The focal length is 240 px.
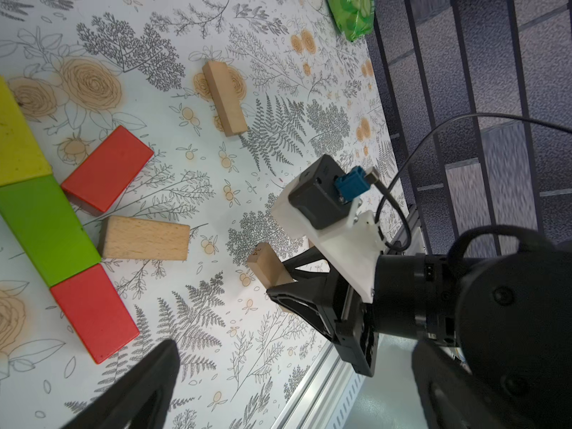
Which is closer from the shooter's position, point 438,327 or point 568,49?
point 438,327

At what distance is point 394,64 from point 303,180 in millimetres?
708

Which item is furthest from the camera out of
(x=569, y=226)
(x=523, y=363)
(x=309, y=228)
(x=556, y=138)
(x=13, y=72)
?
(x=569, y=226)

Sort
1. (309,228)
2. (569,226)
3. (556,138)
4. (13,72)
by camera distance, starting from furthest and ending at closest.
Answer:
(569,226) → (556,138) → (13,72) → (309,228)

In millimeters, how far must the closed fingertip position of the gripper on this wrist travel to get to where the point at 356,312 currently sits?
87

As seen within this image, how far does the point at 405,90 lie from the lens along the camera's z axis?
0.669 m

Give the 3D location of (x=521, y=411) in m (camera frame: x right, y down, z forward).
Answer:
(0.080, 0.063, 0.080)

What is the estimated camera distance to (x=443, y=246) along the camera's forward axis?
0.755 m

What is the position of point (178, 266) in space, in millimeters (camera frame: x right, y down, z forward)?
(-103, 47, 234)

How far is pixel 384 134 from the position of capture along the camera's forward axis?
0.635m

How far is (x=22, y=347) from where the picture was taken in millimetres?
161

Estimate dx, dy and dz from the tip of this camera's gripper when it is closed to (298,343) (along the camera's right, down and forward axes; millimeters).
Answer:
(15, 117, 238)

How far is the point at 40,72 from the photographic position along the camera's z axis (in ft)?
0.589

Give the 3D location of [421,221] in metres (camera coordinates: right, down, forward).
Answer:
(0.438, 0.021, 0.769)

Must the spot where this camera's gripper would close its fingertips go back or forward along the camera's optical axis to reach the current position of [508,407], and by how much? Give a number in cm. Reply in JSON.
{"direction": "back", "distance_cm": 3.3}

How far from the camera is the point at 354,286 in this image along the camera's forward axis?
0.522 ft

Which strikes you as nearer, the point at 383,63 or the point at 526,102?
the point at 526,102

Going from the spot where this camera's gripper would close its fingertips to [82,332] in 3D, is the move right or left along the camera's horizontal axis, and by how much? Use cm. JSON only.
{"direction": "left", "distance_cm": 13.5}

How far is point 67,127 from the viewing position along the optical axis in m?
0.187

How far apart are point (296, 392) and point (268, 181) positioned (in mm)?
266

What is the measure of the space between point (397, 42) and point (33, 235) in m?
0.807

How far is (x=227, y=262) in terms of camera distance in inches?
10.65

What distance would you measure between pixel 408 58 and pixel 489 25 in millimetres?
171

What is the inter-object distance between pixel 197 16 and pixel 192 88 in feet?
0.276

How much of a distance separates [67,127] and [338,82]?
45.1cm

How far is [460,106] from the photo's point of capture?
604 millimetres

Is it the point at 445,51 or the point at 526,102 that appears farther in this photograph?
the point at 445,51
